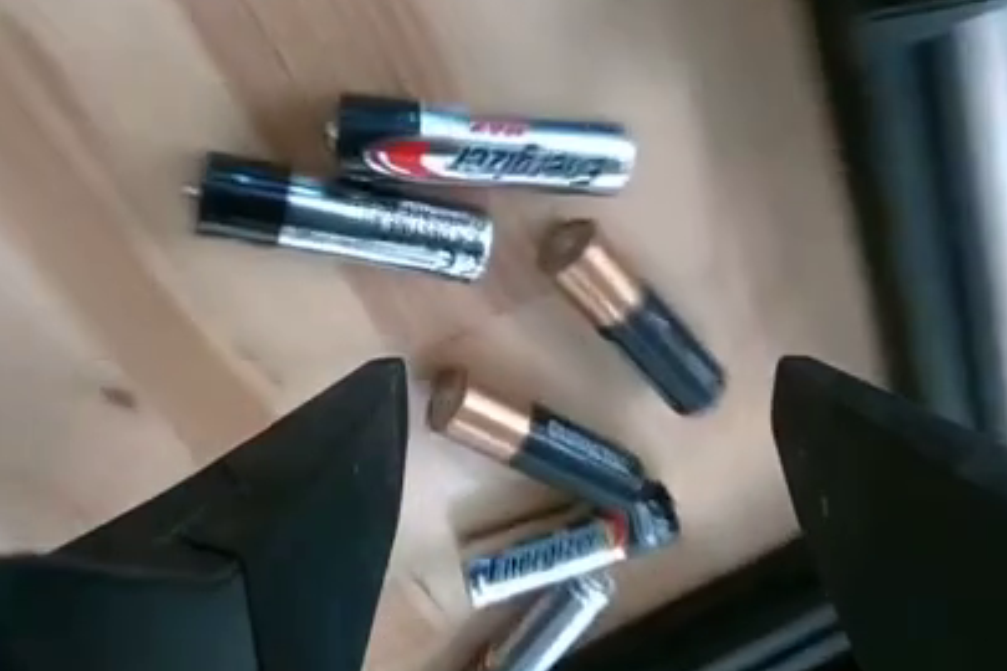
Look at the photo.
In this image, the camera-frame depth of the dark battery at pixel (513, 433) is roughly 158 mm.
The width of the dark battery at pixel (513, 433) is 13 mm.
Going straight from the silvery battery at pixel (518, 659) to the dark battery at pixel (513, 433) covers 66 mm.
